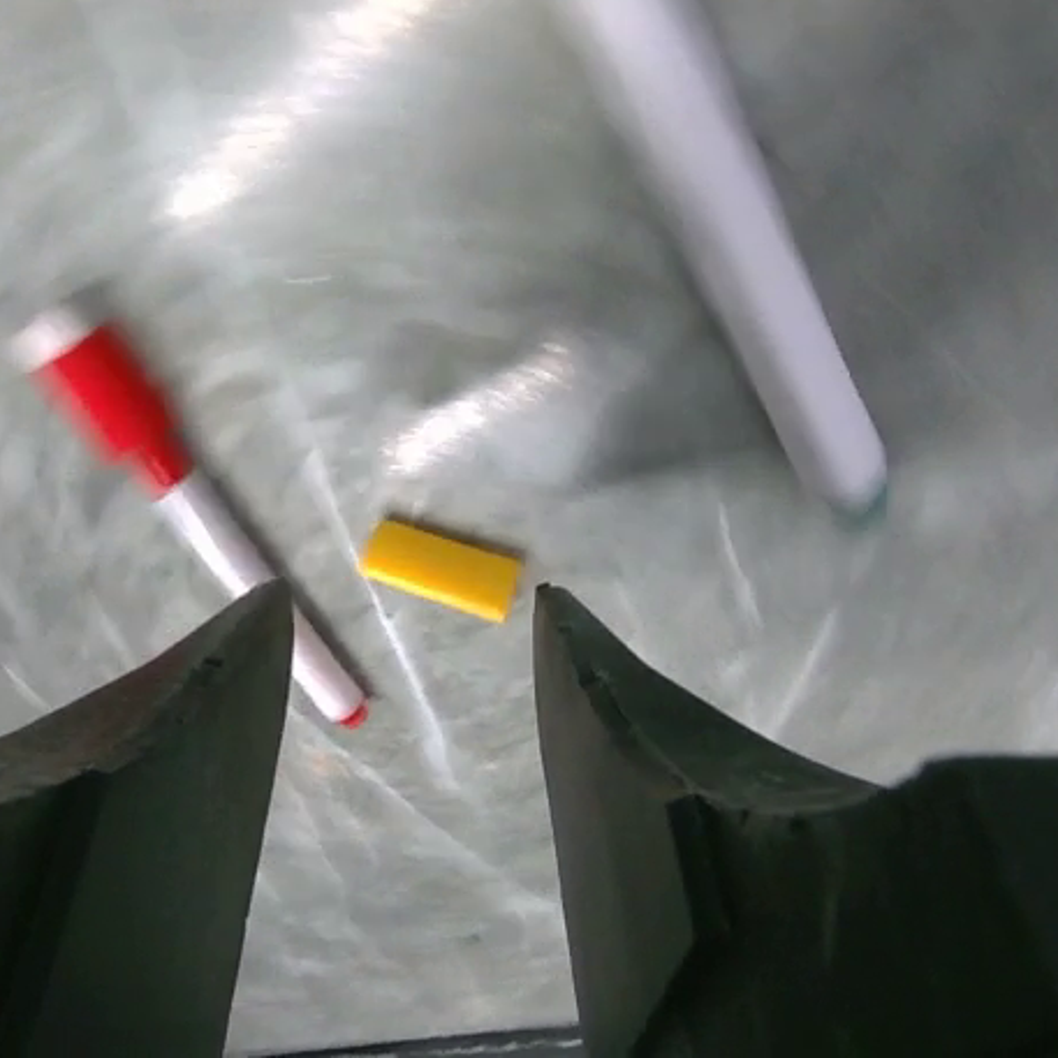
Query: If the loose yellow cap at pixel (441, 566) were pulled directly toward the red cap at pixel (114, 397), would it move to the right or left in the image?
Result: Left.
Query: If the loose yellow cap at pixel (441, 566) and the red cap at pixel (114, 397) traded places in a tray, with the loose yellow cap at pixel (441, 566) moving to where the red cap at pixel (114, 397) is, which way in the image would the loose yellow cap at pixel (441, 566) move, left or right?
Result: Left.
